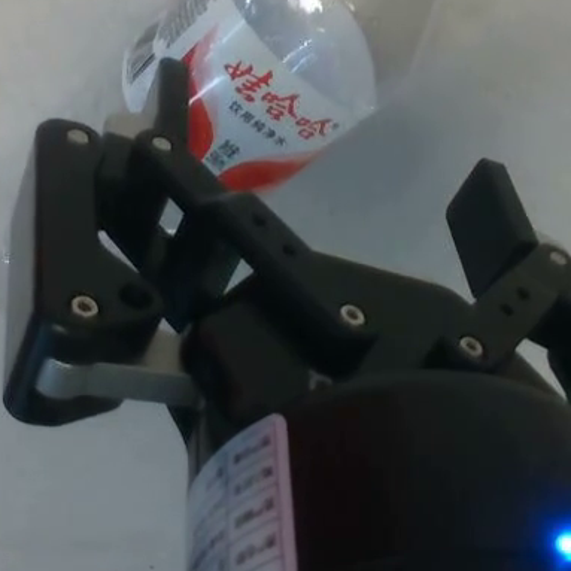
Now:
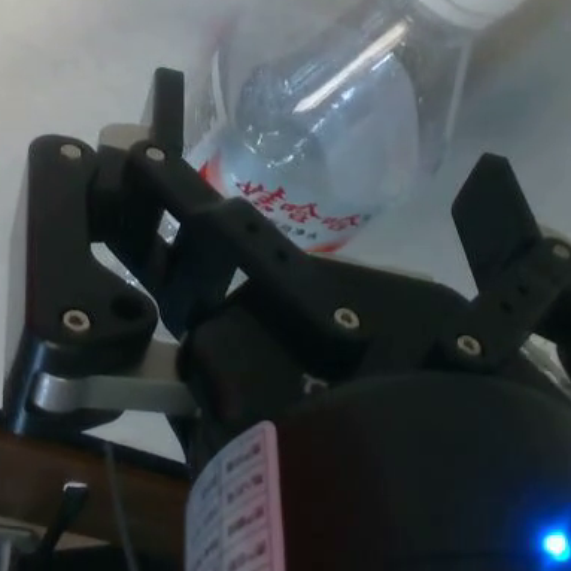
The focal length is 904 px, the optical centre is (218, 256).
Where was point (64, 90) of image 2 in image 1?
[21, 10]
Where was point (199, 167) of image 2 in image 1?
[185, 52]
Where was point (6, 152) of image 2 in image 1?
out of view
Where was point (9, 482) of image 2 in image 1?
out of view
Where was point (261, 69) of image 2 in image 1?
out of view
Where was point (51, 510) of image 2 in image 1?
out of view
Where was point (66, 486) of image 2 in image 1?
out of view
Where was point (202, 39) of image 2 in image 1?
out of view
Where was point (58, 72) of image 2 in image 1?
out of view
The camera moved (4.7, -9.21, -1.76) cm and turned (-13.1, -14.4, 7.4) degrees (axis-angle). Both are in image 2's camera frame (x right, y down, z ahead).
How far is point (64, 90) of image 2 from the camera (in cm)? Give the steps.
Same point in image 1: (21, 10)
Lens distortion: small
With the camera's turn undone = (21, 10) rotated by (13.1, 14.4, -7.4) degrees = (199, -205)
Shift in y = -205 − 90 = -295 px
Pixels from centre = -205 − 256 = -461 px
Depth = (focal length × move down − pixels from centre × move ahead) / shift = (904 × (-9.21) − (-461) × (-1.76)) / (-295) = (-8325.84 − 811.36) / (-295) = -9137.2 / (-295) = 31.0 cm
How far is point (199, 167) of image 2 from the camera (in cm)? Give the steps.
Same point in image 1: (185, 52)
Lens distortion: small
With the camera's turn undone = (185, 52) rotated by (13.1, 14.4, -7.4) degrees = (379, -197)
Shift in y = -197 − 167 = -364 px
Pixels from centre = -197 − 256 = -453 px
Depth = (focal length × move down − pixels from centre × move ahead) / shift = (904 × (-9.21) − (-453) × (-1.76)) / (-364) = (-8325.84 − 797.28) / (-364) = -9123.12 / (-364) = 25.1 cm
